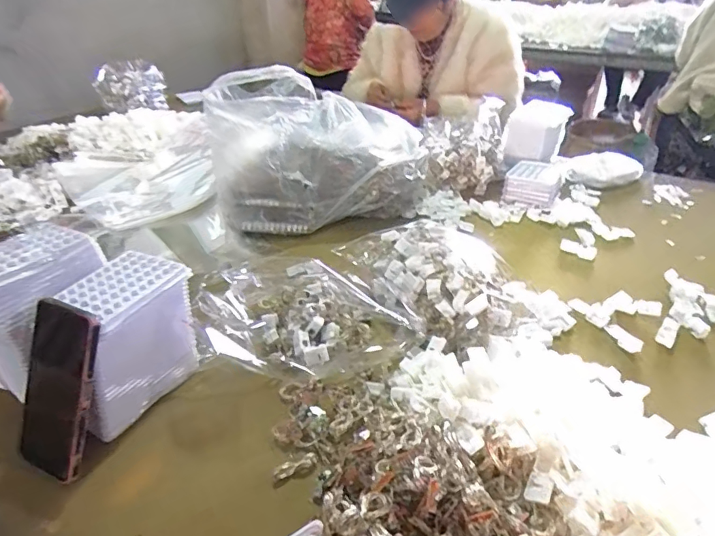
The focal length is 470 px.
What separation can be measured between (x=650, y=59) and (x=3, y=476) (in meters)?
2.920

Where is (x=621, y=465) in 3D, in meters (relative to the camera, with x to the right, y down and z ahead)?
(0.237, 0.177, 0.420)

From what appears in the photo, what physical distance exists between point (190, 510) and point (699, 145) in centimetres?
224.3

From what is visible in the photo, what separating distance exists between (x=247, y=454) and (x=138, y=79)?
132.2cm

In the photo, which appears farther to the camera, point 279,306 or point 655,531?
point 279,306

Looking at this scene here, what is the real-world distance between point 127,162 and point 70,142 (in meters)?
0.164

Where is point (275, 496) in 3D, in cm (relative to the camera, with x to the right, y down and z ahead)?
(-7.7, 21.4, 44.2)

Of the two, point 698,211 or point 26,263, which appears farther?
point 698,211

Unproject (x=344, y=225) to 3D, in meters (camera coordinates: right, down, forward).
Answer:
(-0.024, -0.079, 0.873)

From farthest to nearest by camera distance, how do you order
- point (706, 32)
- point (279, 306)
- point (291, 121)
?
1. point (706, 32)
2. point (291, 121)
3. point (279, 306)

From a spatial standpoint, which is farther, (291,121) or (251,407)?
(291,121)

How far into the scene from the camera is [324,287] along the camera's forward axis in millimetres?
632

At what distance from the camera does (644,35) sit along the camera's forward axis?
2295 millimetres

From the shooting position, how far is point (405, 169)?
882 mm

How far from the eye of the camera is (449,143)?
96.5cm

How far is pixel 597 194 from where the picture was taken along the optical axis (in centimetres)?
97.1

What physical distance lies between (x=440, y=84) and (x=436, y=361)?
3.647 feet

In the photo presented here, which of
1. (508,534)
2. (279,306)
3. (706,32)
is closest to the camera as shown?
(508,534)

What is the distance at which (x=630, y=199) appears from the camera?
952 mm

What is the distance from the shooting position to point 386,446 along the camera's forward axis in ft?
1.435

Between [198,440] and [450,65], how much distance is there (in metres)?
1.253

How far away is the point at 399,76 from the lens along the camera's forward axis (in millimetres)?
1443

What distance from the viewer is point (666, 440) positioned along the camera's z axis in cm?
45.4
